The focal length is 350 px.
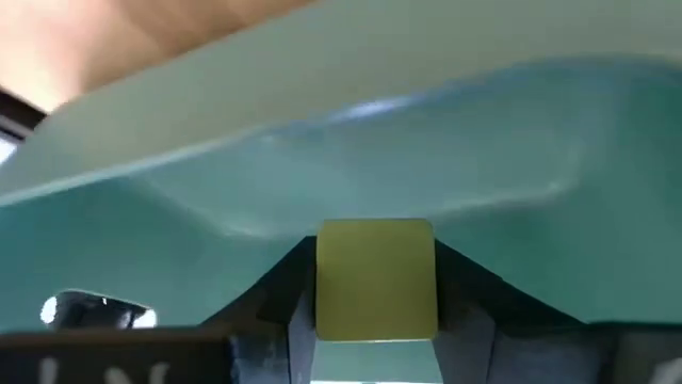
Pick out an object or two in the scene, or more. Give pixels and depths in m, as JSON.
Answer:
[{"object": "light green block", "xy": [375, 280], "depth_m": 0.084}]

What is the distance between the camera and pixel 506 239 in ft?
0.485

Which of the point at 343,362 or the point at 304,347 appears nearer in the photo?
the point at 304,347

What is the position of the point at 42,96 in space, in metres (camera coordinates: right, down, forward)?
(-0.106, -0.034, 0.122)

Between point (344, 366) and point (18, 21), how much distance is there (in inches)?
6.77

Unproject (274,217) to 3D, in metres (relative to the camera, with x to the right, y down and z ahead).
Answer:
(-0.035, 0.013, 0.183)

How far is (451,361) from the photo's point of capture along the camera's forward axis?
0.262 ft

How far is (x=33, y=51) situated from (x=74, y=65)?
0.010 meters

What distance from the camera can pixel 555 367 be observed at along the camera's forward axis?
1.85 inches

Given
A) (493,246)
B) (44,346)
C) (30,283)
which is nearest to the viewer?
(44,346)

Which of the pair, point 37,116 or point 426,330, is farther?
point 37,116

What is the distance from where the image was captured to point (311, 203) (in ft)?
0.554

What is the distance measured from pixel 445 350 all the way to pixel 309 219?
109 millimetres

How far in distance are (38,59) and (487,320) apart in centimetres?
14.4

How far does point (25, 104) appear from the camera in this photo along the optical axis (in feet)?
0.417

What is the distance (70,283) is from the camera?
130 mm

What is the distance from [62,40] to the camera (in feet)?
0.326

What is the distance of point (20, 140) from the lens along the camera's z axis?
0.143 m
